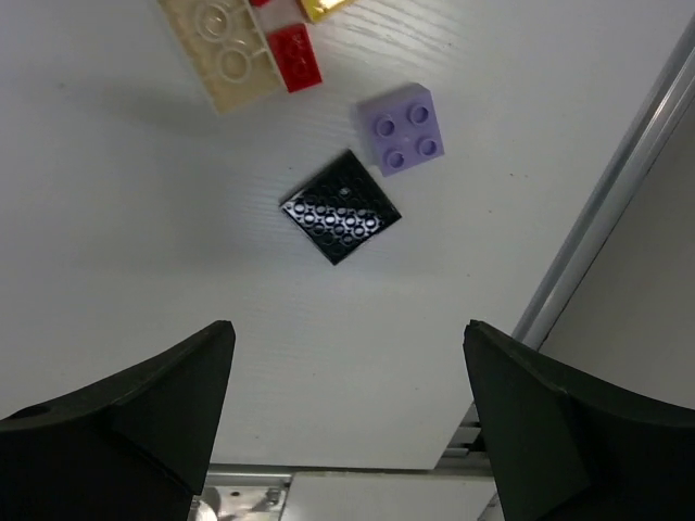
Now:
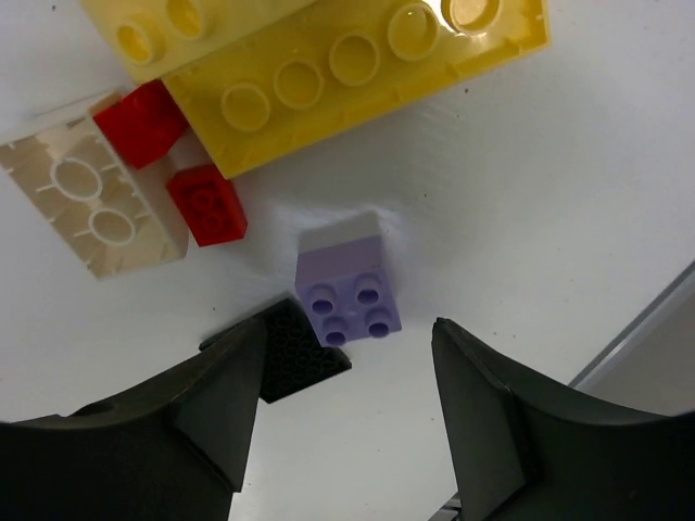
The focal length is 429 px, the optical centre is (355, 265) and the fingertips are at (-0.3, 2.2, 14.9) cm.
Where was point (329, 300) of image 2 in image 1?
[392, 121]
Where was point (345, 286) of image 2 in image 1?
[401, 111]
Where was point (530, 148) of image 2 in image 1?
out of view
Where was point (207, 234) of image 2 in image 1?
[296, 80]
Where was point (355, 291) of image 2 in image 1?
[410, 112]
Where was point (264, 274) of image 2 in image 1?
[331, 127]
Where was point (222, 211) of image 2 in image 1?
[307, 58]
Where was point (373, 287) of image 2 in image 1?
[424, 106]
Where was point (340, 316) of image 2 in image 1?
[398, 142]
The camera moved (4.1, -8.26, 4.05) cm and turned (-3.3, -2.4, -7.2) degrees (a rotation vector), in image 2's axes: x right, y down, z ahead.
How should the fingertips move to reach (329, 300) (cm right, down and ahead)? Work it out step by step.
Match in image 1: (392, 121)
Lens distortion: small
Without the rotation = (392, 121) rotated by (3.3, 2.4, 7.2) degrees = (431, 99)
Shift in y = 99 − 300 = -201 px
Pixels from centre = 99 − 265 = -166 px
Depth = (focal length × move down − pixels from centre × move ahead) / shift = (429 × (-8.26) − (-166) × 4.05) / (-201) = (-3543.54 − (-672.3)) / (-201) = -2871.24 / (-201) = 14.3 cm
Right of the camera = (x − centre x) × depth / focal length = (329 − 355) × 14.3 / 429 = -0.9 cm
Down from the camera = (y − centre y) × depth / focal length = (300 − 265) × 14.3 / 429 = 1.2 cm
From the fingertips = (right, down, depth) − fingertips = (-0.9, 1.2, 14.3) − (-0.3, 2.2, 14.9) = (-0.6, -1.0, -0.6) cm
Is that point where the fingertips would close? maybe
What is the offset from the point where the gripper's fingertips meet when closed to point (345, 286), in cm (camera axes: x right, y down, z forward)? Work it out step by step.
Match in image 1: (401, 111)
Lens distortion: small
Without the rotation = (401, 111) rotated by (3.3, 2.4, 7.2) degrees = (442, 90)
Shift in y = 90 − 286 = -196 px
Pixels from centre = 90 − 265 = -175 px
Depth = (focal length × move down − pixels from centre × move ahead) / shift = (429 × (-8.26) − (-175) × 4.05) / (-196) = (-3543.54 − (-708.75)) / (-196) = -2834.79 / (-196) = 14.5 cm
Right of the camera = (x − centre x) × depth / focal length = (345 − 355) × 14.5 / 429 = -0.3 cm
Down from the camera = (y − centre y) × depth / focal length = (286 − 265) × 14.5 / 429 = 0.7 cm
From the fingertips = (right, down, depth) − fingertips = (-0.3, 0.7, 14.5) − (-0.3, 2.2, 14.9) = (0.0, -1.5, -0.4) cm
Is that point where the fingertips would close? maybe
